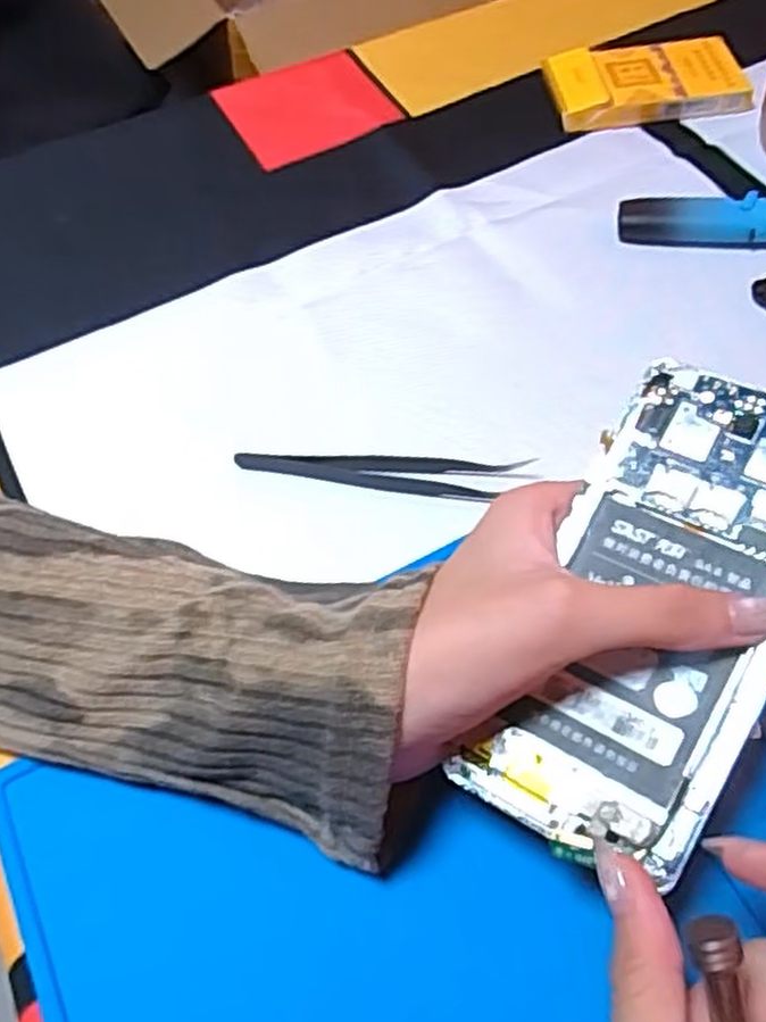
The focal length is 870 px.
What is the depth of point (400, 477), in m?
0.338
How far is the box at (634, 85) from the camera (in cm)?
47.5
